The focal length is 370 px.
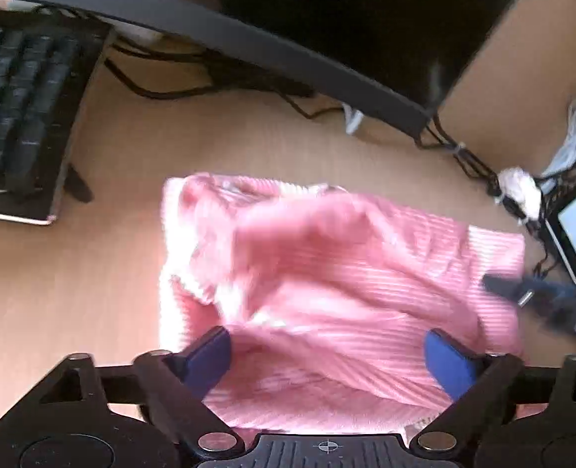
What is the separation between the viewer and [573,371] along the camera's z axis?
0.072 m

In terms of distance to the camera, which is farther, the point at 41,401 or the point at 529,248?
the point at 529,248

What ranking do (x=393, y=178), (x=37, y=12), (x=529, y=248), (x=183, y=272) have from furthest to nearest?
(x=529, y=248) → (x=393, y=178) → (x=37, y=12) → (x=183, y=272)

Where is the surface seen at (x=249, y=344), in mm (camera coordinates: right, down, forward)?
(-16, 45, 151)

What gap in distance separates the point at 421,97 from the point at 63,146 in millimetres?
208

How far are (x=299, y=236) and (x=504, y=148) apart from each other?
424 millimetres

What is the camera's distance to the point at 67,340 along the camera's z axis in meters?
0.150

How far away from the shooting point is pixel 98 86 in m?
0.254

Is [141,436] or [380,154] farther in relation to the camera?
[380,154]

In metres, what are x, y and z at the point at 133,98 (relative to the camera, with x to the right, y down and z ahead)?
(-0.122, -0.107, 0.267)

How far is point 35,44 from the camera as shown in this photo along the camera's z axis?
0.572ft

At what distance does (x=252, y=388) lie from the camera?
0.470 feet

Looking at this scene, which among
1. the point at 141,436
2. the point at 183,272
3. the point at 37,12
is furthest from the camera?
the point at 37,12

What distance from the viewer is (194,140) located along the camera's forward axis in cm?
27.2

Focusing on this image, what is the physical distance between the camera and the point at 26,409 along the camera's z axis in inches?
2.46

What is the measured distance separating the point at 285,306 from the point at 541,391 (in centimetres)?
11.7

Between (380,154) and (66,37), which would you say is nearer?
(66,37)

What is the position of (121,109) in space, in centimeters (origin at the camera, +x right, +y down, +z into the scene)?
(-12.6, -9.4, 25.4)

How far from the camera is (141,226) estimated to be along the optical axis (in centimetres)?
20.7

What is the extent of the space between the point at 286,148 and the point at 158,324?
0.192m

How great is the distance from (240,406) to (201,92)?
26.1 cm

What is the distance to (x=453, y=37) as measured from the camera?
177 millimetres

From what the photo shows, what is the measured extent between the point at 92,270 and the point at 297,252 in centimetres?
10.7
